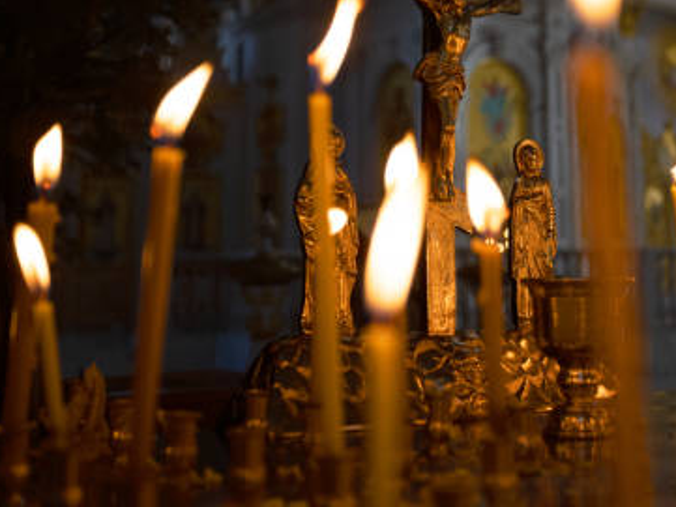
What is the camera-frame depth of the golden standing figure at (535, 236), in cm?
85.7
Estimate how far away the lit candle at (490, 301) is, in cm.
55.6
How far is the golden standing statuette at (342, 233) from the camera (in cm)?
80.8
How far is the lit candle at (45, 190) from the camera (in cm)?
57.9
